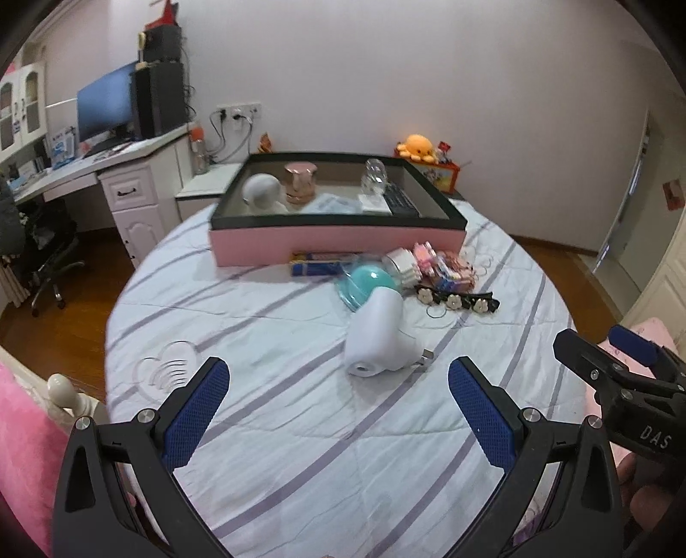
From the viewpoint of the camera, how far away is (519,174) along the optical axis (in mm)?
1412

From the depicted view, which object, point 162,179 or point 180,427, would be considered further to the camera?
point 162,179

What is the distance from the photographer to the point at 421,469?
0.135 meters

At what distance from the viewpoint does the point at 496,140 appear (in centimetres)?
126.7

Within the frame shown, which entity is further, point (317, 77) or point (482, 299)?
point (317, 77)

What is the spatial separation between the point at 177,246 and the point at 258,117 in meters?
1.223

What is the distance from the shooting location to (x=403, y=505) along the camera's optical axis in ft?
0.381

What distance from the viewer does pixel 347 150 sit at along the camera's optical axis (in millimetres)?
1337

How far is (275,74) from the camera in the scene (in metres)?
1.006

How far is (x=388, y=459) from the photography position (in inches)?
5.55

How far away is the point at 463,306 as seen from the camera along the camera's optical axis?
0.814 feet

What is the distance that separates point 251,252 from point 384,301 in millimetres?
152

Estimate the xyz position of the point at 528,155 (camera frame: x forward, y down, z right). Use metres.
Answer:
(1.308, -0.877, 1.323)

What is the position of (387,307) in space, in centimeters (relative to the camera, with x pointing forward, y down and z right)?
(18.3, 1.7, 3.6)

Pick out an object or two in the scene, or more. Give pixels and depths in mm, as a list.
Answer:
- pink tray [335,247]: 272 mm
- white hair dryer [377,335]: 171 mm
- bed [300,429]: 155 mm
- black hair clip [455,301]: 244 mm
- teal dome [365,283]: 233 mm

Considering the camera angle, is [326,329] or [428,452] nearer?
[428,452]

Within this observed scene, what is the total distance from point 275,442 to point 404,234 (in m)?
0.227

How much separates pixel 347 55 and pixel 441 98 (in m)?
0.567
